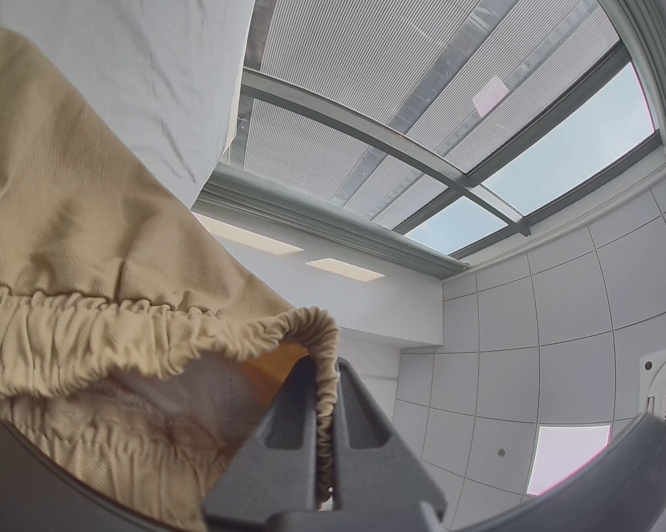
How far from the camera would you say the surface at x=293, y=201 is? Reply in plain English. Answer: In camera coordinates, the surface at x=293, y=201 has a depth of 69.4 in.
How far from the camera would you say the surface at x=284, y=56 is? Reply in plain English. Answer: In camera coordinates, the surface at x=284, y=56 has a depth of 36.5 in.
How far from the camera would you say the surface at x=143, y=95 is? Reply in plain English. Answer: In camera coordinates, the surface at x=143, y=95 has a depth of 13.9 in.
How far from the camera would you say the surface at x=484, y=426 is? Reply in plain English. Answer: In camera coordinates, the surface at x=484, y=426 has a depth of 65.0 in.
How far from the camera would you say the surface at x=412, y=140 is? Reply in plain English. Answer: In camera coordinates, the surface at x=412, y=140 has a depth of 53.2 in.
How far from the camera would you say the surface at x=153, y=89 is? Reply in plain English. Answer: In camera coordinates, the surface at x=153, y=89 has a depth of 14.8 in.
